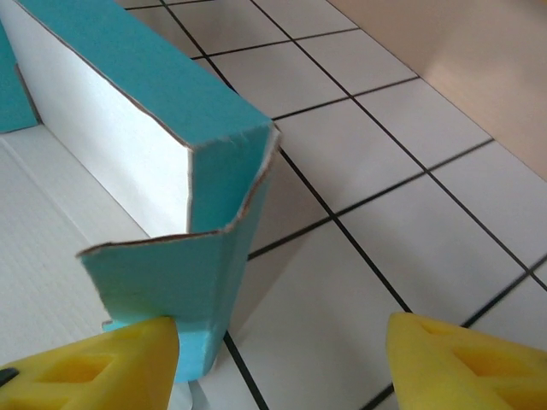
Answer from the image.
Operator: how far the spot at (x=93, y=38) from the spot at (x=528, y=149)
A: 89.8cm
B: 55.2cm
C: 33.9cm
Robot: C
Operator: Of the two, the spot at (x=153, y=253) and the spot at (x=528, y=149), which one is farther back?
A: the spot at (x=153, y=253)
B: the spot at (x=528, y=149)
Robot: B
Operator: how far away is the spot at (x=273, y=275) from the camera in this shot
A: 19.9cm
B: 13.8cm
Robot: A
